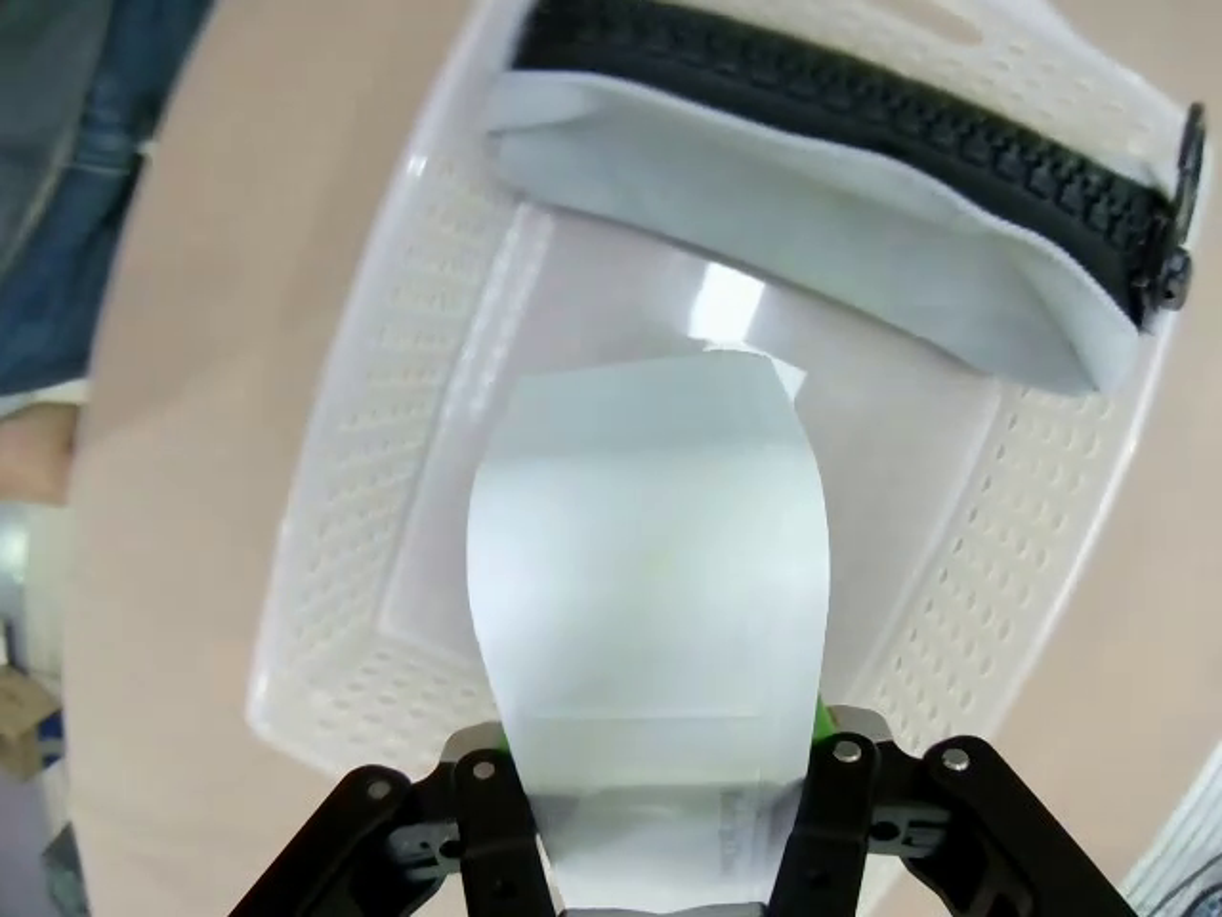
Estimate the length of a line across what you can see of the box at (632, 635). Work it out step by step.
Real size ≈ 4.7 cm
Edge pixels: (480, 649), (828, 618)
Size in pixels = √((828 - 480)² + (649 - 618)²) = 349 px
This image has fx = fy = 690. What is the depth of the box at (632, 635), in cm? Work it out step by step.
Distance = focal length · real size / size in pixels = 690 · 4.7 / 349 = 9.3 cm
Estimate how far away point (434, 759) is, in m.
0.203
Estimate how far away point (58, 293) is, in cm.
29.2
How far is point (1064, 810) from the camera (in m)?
0.251
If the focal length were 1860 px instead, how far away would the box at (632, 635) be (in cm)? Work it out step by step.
Distance = focal length · real size / size in pixels = 1860 · 4.7 / 349 = 25.0 cm
